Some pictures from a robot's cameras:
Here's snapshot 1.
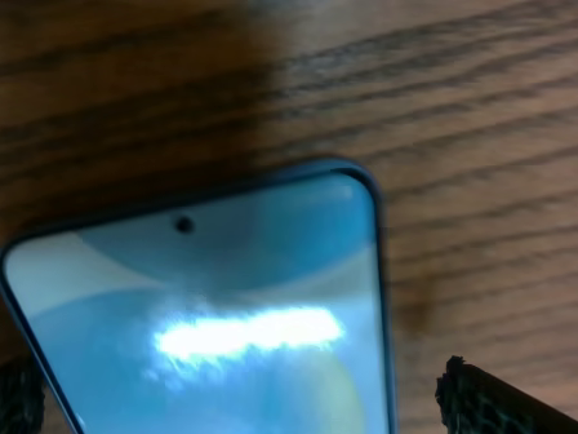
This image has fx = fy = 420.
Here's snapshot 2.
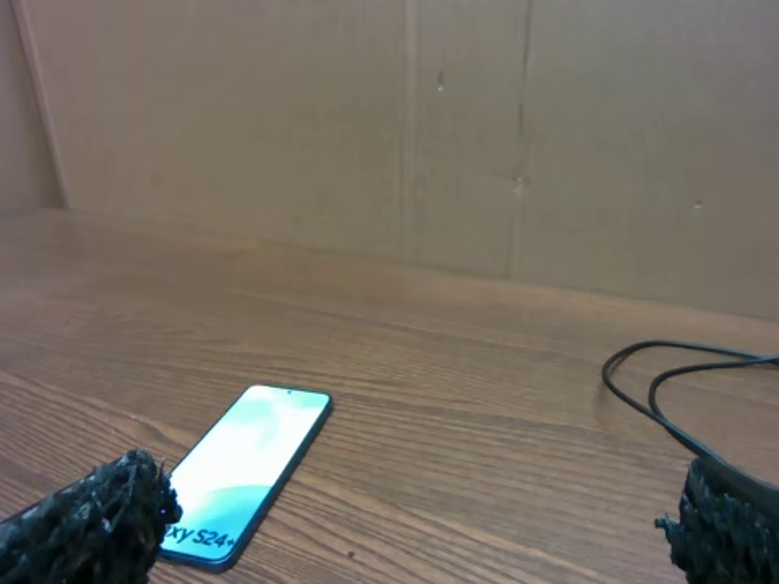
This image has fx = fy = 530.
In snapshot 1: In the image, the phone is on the left.
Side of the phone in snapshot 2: left.
